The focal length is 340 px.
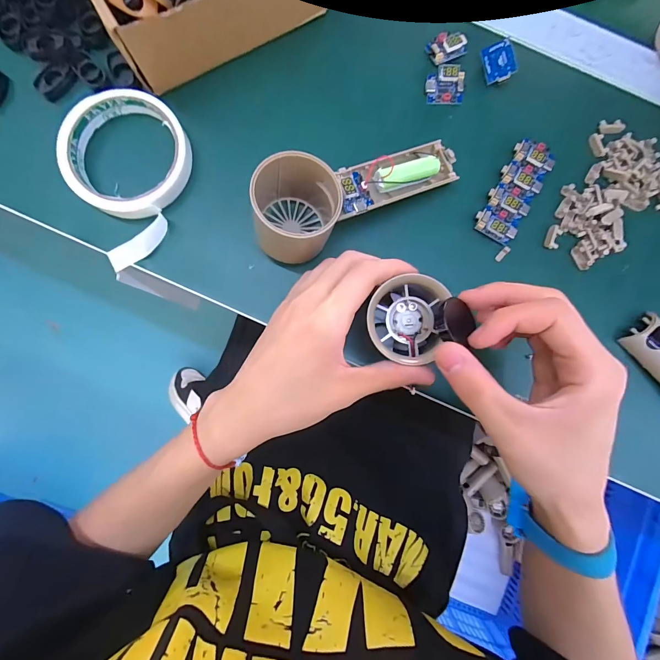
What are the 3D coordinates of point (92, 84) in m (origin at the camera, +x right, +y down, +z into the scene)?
(-0.186, -0.193, 0.264)

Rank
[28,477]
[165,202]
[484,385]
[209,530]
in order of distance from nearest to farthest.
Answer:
[484,385] < [165,202] < [209,530] < [28,477]

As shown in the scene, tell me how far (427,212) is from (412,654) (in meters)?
0.30

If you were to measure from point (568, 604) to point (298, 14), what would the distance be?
1.573 ft

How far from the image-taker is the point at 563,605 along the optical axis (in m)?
0.23

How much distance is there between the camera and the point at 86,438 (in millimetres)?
1014

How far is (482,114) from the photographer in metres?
0.28

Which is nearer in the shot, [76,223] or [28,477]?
[76,223]

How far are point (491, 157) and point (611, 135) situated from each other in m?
0.10

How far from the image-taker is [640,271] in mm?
269

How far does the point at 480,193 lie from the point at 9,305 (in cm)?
123.4

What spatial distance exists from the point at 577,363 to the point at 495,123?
0.21 m

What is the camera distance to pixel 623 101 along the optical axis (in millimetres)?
276

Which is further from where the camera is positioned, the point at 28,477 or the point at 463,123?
the point at 28,477

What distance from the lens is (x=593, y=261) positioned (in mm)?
264

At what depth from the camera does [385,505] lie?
0.35 meters

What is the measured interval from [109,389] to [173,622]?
41.30 inches

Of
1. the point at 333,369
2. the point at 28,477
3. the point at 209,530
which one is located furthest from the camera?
the point at 28,477

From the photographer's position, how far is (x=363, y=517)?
342 millimetres

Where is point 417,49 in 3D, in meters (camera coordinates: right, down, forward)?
(0.071, -0.229, 0.275)

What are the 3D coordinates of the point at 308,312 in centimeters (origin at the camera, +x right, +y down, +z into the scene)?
(-1.3, -1.1, 20.5)

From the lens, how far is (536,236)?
269 millimetres

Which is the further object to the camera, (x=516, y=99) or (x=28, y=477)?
(x=28, y=477)
